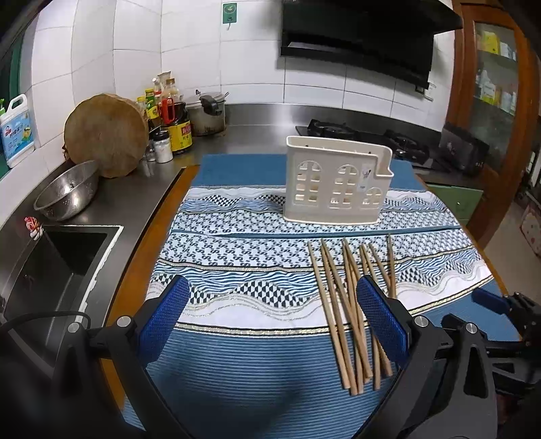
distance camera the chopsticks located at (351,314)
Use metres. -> 0.235
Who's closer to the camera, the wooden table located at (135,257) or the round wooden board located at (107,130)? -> wooden table
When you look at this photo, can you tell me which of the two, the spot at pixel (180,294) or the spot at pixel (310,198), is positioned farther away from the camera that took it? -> spot at pixel (310,198)
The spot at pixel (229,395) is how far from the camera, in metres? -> 0.162
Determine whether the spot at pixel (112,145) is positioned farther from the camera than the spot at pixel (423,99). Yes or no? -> no
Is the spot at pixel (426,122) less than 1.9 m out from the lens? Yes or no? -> yes
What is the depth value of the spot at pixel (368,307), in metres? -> 0.094
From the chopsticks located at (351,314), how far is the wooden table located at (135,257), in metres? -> 0.361
